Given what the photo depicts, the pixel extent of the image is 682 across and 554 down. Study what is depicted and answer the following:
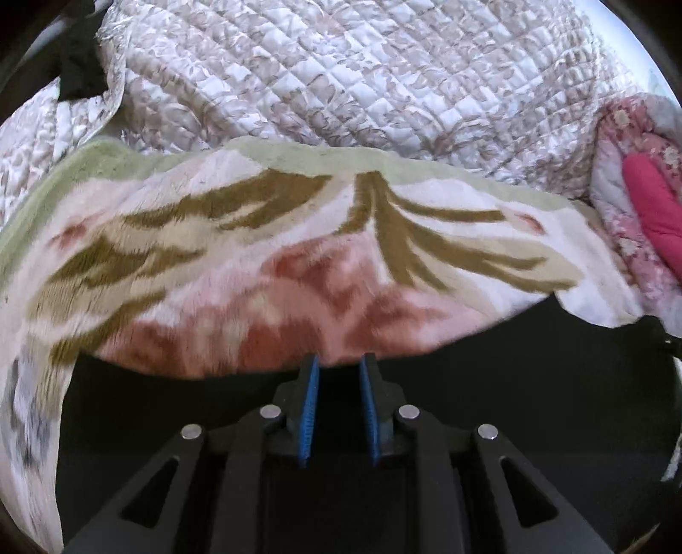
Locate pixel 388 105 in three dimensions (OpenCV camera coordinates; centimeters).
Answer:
(6.5, -23.7, 26.5)

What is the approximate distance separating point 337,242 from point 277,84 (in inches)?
9.39

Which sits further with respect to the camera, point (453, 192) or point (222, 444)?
point (453, 192)

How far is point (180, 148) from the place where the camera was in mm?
284

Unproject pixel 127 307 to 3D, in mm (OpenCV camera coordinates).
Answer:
(-129, 8, 124)

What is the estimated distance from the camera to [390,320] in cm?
14.8

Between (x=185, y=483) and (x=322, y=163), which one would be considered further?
(x=322, y=163)

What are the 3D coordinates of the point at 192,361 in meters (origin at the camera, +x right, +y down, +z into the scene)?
(-0.082, 0.039, 0.129)

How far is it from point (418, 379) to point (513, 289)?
12.6cm

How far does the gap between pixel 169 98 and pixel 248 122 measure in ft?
0.408

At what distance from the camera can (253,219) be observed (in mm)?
199

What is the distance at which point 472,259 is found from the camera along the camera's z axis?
0.196 metres

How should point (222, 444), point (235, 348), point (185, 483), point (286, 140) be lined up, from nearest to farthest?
point (185, 483) < point (222, 444) < point (235, 348) < point (286, 140)

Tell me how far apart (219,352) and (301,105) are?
0.966ft

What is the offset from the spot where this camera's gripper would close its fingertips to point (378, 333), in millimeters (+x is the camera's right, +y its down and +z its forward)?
(23, -13, 10)

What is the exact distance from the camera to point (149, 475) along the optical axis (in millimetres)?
44

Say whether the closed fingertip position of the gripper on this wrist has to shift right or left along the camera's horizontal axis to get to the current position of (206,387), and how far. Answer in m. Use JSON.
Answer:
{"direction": "left", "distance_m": 0.064}

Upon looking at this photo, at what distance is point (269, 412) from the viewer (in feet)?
0.250

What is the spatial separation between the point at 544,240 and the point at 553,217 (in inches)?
4.64

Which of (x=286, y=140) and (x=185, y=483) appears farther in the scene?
(x=286, y=140)

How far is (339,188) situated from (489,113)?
0.857 ft

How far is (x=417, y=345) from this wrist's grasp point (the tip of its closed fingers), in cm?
4.7

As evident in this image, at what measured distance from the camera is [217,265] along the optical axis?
16.9 cm

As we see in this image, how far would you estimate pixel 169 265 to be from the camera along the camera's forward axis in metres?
0.151

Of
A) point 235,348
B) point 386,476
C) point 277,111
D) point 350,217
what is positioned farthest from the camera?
point 277,111

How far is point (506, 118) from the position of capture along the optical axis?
25.5 centimetres

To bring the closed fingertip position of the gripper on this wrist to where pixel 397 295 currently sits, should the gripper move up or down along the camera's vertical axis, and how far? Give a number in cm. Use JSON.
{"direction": "up", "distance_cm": 3.3}
